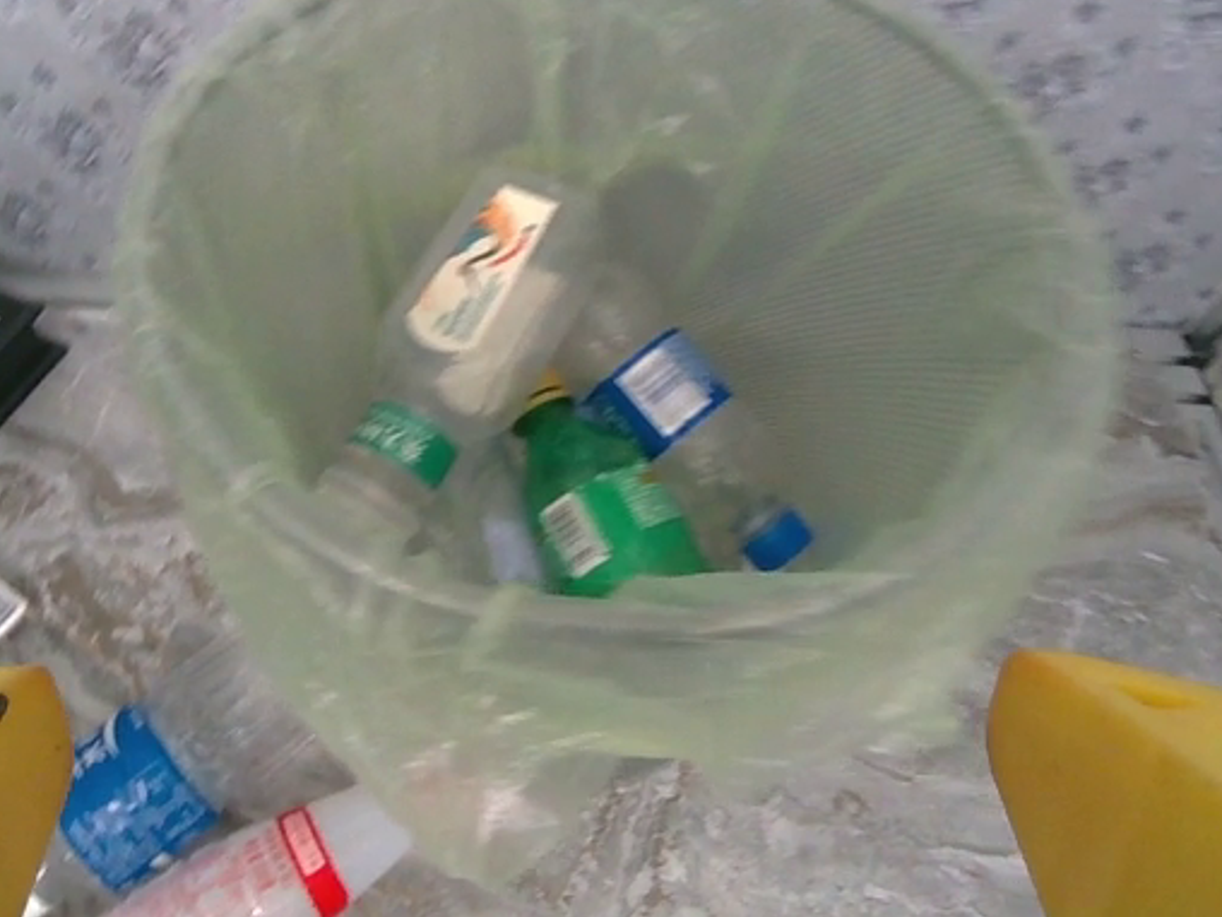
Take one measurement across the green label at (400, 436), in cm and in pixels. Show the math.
Actual span ≈ 3.7 cm
Opposite edges: (367, 417), (450, 466)
Span in the image = √((450 - 367)² + (466 - 417)²) = 96 px
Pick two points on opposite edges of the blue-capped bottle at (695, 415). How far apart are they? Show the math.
Actual span ≈ 4.7 cm
Opposite edges: (647, 454), (728, 389)
Span in the image = √((728 - 647)² + (454 - 389)²) = 104 px
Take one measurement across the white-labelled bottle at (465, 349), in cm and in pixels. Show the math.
Actual span ≈ 6.4 cm
Opposite edges: (395, 304), (529, 390)
Span in the image = √((529 - 395)² + (390 - 304)²) = 159 px
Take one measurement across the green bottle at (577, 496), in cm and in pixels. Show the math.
Actual span ≈ 5.3 cm
Opposite edges: (530, 519), (645, 464)
Span in the image = √((645 - 530)² + (519 - 464)²) = 127 px
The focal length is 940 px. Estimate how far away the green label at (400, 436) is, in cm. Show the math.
Depth = focal length × actual span / span in the image = 940 × 3.7 / 96 = 36.2 cm
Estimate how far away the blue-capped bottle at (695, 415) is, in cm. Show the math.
Depth = focal length × actual span / span in the image = 940 × 4.7 / 104 = 42.5 cm
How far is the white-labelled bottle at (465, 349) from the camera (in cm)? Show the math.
Depth = focal length × actual span / span in the image = 940 × 6.4 / 159 = 37.8 cm
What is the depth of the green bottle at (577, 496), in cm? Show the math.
Depth = focal length × actual span / span in the image = 940 × 5.3 / 127 = 39.2 cm
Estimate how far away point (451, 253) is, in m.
0.373
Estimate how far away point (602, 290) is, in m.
0.432
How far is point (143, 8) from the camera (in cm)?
46.4
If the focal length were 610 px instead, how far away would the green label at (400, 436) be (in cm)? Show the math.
Depth = focal length × actual span / span in the image = 610 × 3.7 / 96 = 23.5 cm
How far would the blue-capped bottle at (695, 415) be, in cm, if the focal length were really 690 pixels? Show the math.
Depth = focal length × actual span / span in the image = 690 × 4.7 / 104 = 31.2 cm
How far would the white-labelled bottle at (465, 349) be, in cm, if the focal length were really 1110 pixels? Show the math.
Depth = focal length × actual span / span in the image = 1110 × 6.4 / 159 = 44.7 cm
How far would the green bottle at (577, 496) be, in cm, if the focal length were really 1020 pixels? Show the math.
Depth = focal length × actual span / span in the image = 1020 × 5.3 / 127 = 42.6 cm
